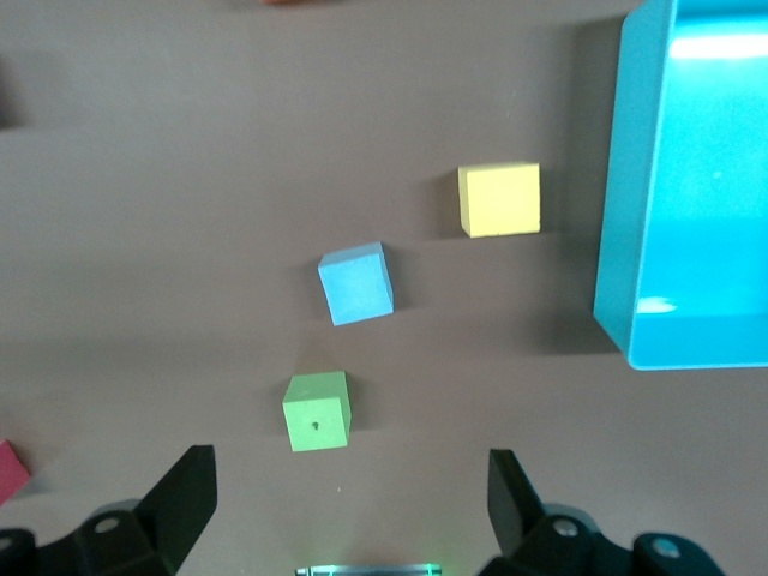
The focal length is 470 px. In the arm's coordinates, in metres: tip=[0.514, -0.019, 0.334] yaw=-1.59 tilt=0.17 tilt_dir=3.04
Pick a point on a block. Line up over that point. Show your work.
Block: at (353, 273)
Where the gripper would land: (376, 268)
Offset right in the picture ≈ -0.021 m
Offset up in the picture ≈ -0.003 m
Picture right, in the arm's axes = (cos(yaw), sin(yaw)) = (cos(-1.59), sin(-1.59)) = (-0.019, -1.000)
Picture up, in the arm's axes = (-sin(yaw), cos(yaw)) = (1.000, -0.019)
Move = offset right × picture right + offset up × picture up = -0.021 × (-0.019, -1.000) + (-0.003) × (1.000, -0.019) = (-0.003, 0.021) m
New position = tip + move = (0.514, -0.019) + (-0.003, 0.021) = (0.511, 0.002) m
Distance to move = √((-0.003)² + 0.021²) = 0.021 m
Lined up before moving (within 0.02 m)? 0.021 ≥ 0.02, so no
